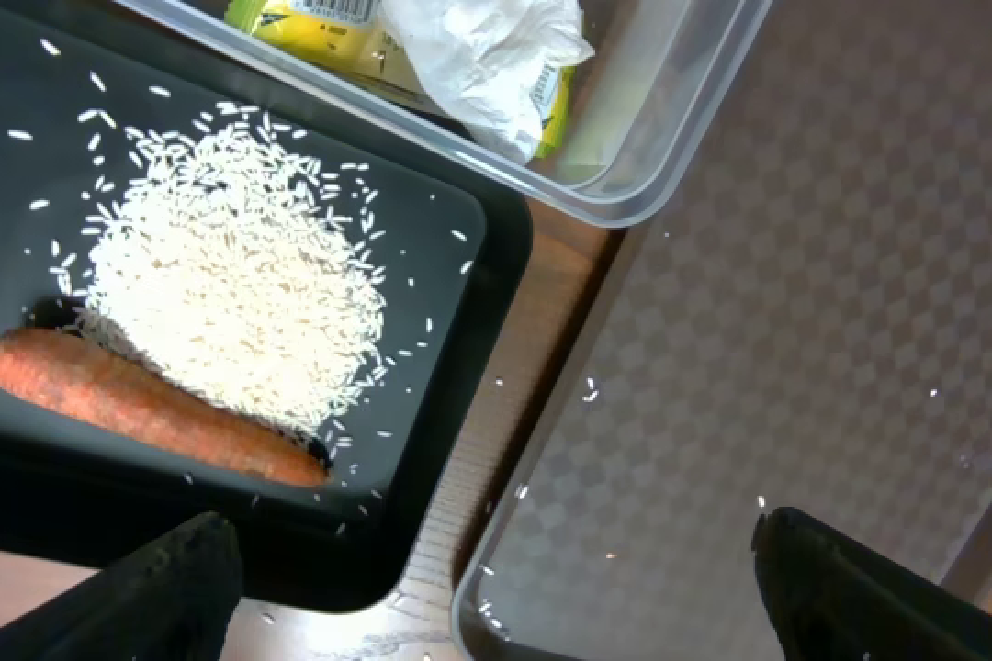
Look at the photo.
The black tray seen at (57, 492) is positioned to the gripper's left.
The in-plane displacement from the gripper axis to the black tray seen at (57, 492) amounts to 0.177 m to the left and 0.093 m down.
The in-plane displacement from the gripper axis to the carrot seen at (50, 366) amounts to 0.155 m to the left and 0.030 m down.
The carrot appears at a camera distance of 0.208 m.
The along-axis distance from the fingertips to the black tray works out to 0.116 m.
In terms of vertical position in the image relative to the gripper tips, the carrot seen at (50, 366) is further up.
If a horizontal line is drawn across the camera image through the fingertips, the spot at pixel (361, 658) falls below it.
